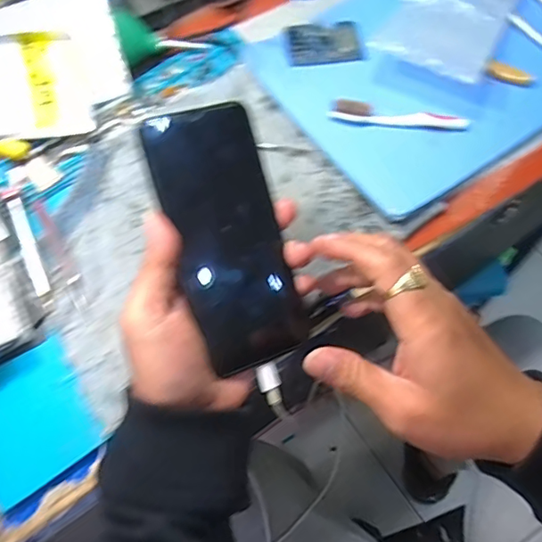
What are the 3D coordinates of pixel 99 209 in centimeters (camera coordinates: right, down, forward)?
(-13.5, -4.8, 41.3)

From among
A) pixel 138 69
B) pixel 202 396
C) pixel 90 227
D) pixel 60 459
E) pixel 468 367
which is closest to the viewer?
pixel 468 367

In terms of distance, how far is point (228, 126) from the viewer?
0.32 meters

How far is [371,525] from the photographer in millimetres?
1002

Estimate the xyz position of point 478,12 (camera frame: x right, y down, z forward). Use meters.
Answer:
(0.176, -0.219, 0.446)

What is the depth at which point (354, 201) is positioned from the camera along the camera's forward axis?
40.1cm

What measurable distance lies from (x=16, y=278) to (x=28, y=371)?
0.230ft

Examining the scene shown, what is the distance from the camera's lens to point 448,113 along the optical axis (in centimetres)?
42.6

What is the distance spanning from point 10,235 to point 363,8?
0.35 metres

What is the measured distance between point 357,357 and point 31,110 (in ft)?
1.08

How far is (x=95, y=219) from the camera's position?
1.344 ft

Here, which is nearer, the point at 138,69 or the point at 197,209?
the point at 197,209

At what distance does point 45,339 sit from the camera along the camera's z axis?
37.1cm

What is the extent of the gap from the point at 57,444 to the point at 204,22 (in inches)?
15.18

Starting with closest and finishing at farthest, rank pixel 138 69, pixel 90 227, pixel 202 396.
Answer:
pixel 202 396
pixel 90 227
pixel 138 69

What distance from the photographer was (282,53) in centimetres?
45.4

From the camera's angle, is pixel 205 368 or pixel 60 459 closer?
pixel 205 368

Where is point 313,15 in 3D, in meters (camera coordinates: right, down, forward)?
(0.039, -0.235, 0.484)

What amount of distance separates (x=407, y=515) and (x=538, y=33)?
89.0cm

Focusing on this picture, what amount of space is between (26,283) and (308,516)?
14.11 inches

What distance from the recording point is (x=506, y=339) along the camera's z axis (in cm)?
61.4

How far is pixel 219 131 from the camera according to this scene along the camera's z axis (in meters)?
0.32

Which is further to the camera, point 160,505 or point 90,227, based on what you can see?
point 90,227
